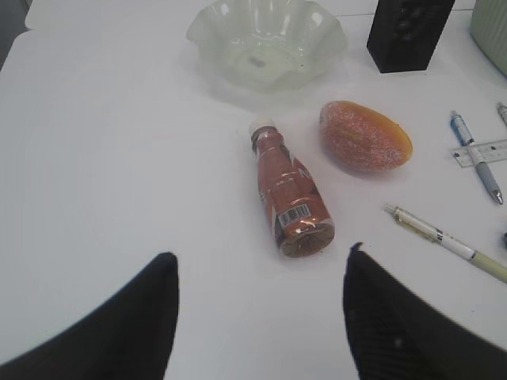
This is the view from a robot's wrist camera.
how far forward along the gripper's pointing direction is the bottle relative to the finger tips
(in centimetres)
23.8 centimeters.
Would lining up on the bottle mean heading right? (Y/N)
Y.
